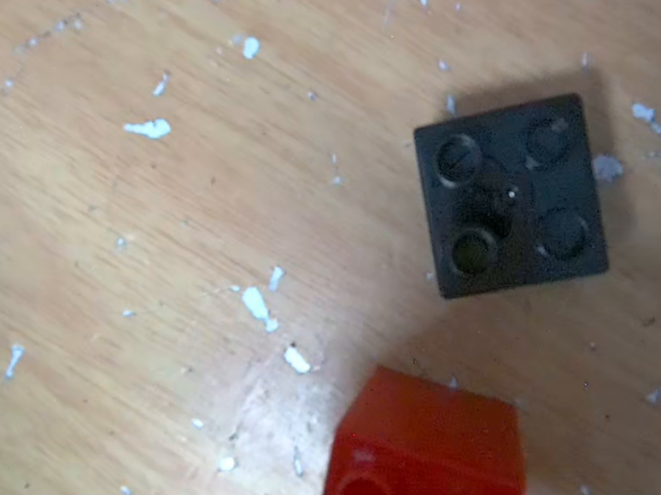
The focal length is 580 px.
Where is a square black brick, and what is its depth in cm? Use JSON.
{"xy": [510, 189], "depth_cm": 10.5}
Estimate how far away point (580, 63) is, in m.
0.12
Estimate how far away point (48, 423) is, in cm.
14.4
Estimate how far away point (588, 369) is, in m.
0.12
